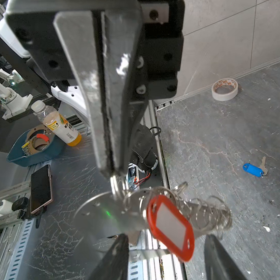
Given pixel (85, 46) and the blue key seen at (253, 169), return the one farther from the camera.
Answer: The blue key seen at (253, 169)
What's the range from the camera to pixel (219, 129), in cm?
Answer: 52 cm
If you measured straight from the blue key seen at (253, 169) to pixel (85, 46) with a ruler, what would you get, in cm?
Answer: 46 cm
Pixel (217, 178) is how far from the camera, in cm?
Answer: 43 cm
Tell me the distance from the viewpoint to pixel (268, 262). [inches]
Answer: 12 in
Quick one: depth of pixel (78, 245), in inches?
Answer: 20 in
